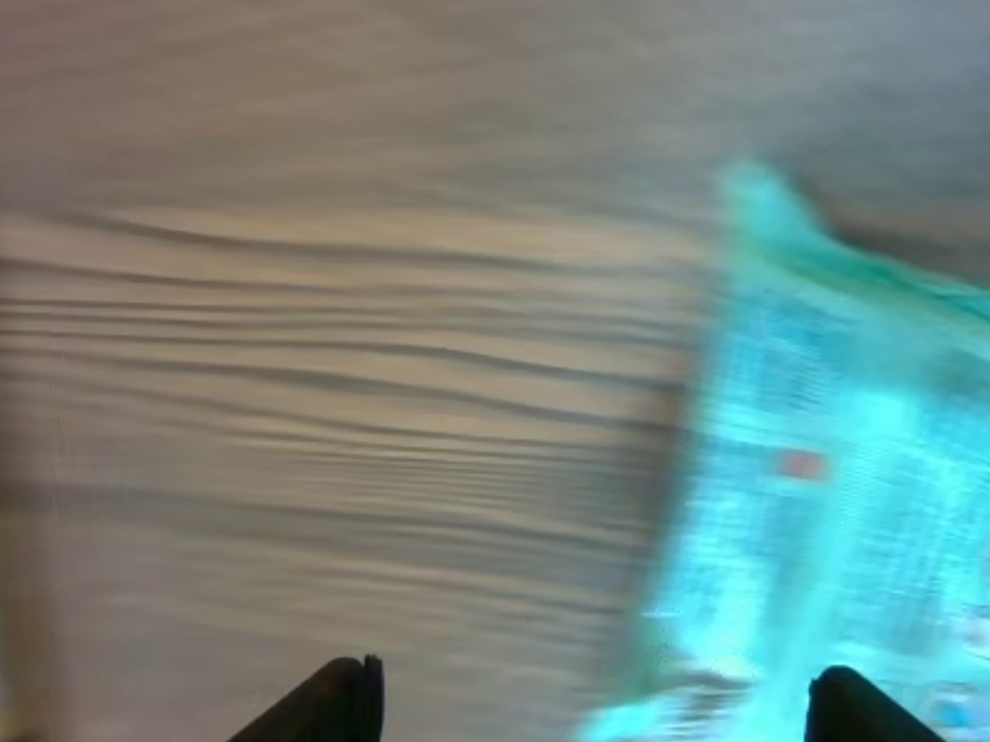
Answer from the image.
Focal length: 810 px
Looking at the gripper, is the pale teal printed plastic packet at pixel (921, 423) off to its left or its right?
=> right
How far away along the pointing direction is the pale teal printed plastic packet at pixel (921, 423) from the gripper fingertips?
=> approx. 59mm
